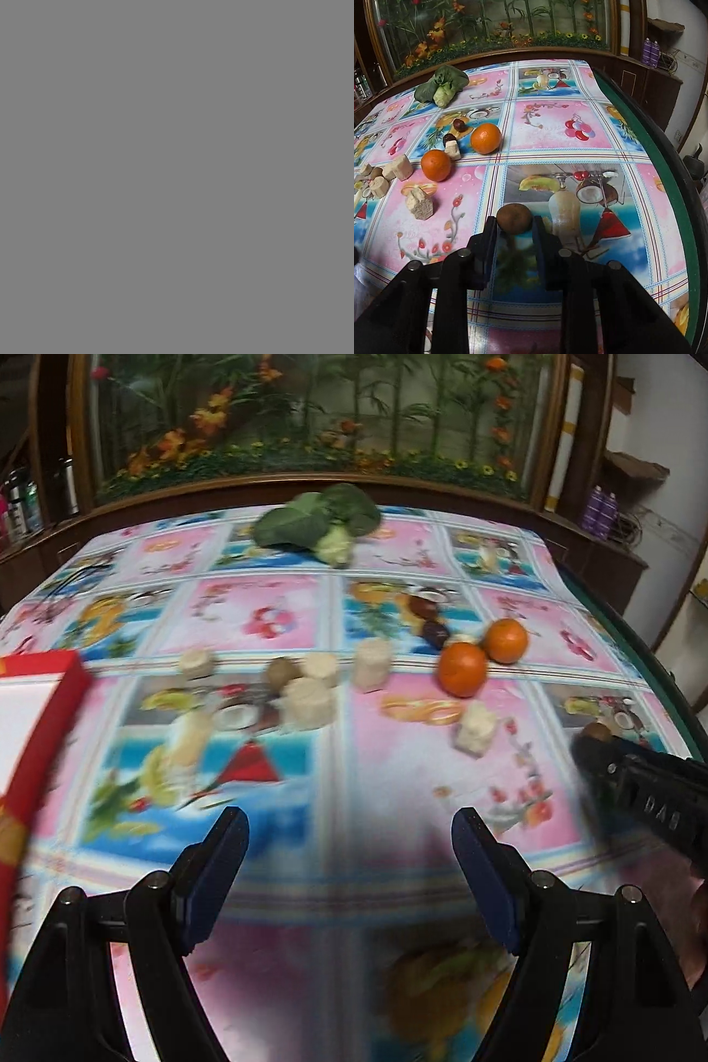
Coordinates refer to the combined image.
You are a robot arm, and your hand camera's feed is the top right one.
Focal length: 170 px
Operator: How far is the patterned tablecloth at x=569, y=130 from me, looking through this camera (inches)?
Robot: 8.0
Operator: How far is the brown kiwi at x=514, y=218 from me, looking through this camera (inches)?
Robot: 4.4
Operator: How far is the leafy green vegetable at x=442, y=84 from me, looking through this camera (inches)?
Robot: 10.7
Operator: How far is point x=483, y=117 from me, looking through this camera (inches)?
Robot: 9.4
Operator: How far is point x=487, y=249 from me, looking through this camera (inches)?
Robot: 2.9
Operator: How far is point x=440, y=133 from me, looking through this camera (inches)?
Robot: 8.7
